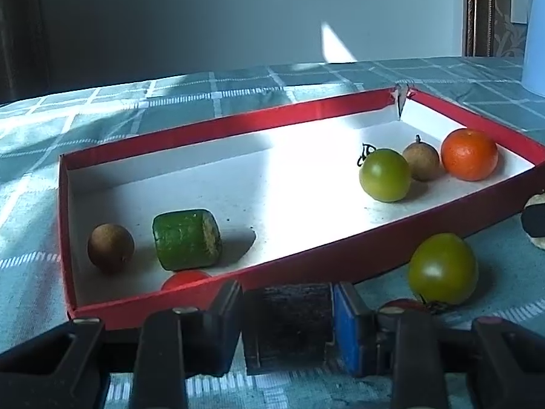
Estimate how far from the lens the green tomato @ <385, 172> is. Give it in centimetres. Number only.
28.7

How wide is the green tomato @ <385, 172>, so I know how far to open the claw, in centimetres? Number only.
3.4

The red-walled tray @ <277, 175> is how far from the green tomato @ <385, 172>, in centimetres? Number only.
8.7

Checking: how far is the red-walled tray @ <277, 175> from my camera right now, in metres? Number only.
0.337

